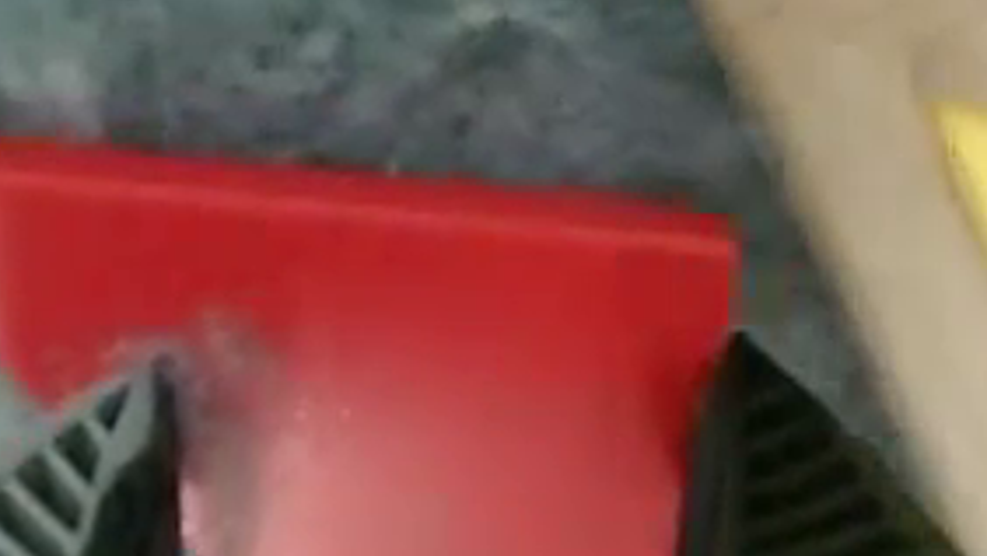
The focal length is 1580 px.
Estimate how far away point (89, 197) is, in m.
0.115
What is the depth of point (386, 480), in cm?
12.5
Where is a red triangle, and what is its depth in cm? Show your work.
Position in the image: (456, 368)
Edge pixels: (200, 549), (557, 193)
Size in pixels = √((557 - 200)² + (549 - 193)²) = 504 px
Real size ≈ 4.0 cm
Depth = focal length · real size / size in pixels = 1580 · 4.0 / 504 = 12.5 cm
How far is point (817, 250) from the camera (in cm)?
12.2
